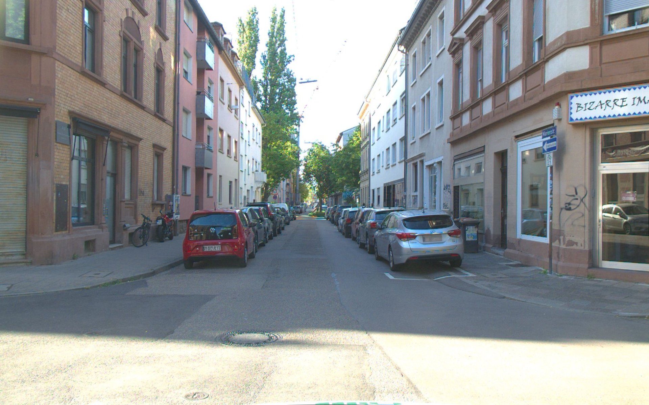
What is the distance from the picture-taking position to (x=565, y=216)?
1241 centimetres

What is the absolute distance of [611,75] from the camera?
1151cm

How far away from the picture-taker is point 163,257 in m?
15.9

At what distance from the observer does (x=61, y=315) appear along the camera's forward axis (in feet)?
24.9

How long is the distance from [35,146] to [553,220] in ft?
39.4

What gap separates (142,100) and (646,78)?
15.9 metres

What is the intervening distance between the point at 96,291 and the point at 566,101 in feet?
35.0

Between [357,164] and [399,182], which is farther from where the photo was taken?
[357,164]

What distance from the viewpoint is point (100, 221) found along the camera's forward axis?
53.0ft

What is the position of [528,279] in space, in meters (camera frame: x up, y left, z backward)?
(-1.63, -4.23, -11.65)

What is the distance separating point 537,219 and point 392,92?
25414mm

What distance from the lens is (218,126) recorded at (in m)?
36.0

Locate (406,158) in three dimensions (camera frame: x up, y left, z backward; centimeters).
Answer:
(236, -460, -3277)

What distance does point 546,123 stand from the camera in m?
13.4

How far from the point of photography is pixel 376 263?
15513 millimetres

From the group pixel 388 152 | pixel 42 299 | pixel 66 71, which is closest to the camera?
pixel 42 299

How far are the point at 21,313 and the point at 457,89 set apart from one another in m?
18.2

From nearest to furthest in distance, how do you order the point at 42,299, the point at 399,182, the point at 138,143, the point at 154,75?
1. the point at 42,299
2. the point at 138,143
3. the point at 154,75
4. the point at 399,182

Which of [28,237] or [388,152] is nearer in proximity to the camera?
[28,237]

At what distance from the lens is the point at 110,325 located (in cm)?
686

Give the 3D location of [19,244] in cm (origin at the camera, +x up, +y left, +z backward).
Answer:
(-99, 715, -1256)

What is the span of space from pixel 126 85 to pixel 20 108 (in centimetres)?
660

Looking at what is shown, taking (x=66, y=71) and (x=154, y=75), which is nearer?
(x=66, y=71)
